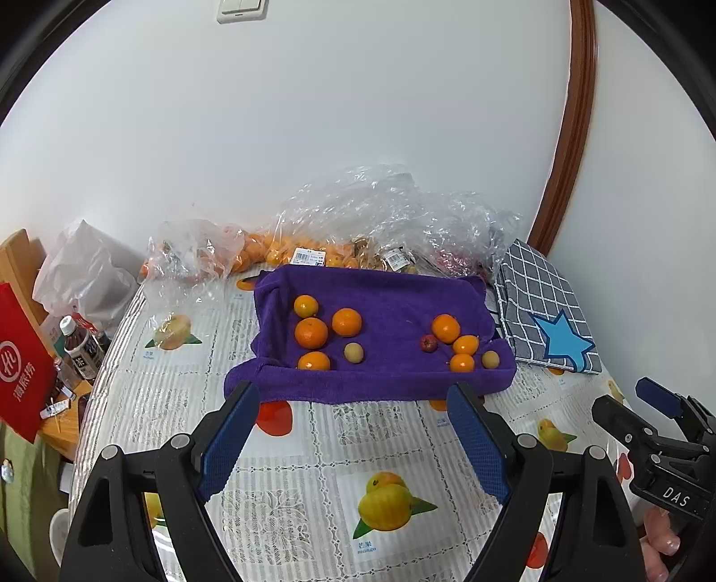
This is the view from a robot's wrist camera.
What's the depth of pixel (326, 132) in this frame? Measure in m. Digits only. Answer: 0.437
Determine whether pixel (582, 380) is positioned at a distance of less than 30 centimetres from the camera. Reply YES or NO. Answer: NO.
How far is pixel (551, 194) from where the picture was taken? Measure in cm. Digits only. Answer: 56.1
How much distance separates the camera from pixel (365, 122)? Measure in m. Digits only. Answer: 0.436
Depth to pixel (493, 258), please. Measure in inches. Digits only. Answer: 18.4
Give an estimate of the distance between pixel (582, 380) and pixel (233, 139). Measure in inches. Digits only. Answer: 30.6
